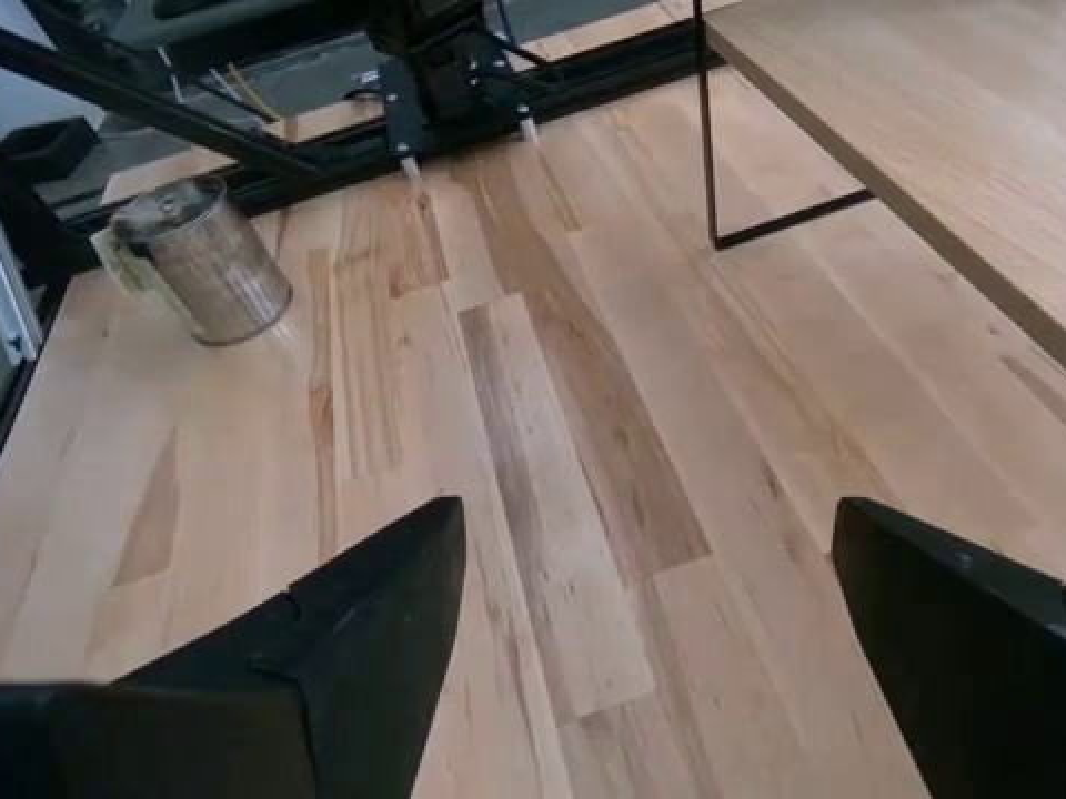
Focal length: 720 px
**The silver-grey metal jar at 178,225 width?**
6.8 centimeters

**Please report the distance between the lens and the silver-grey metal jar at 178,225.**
46.5 centimeters

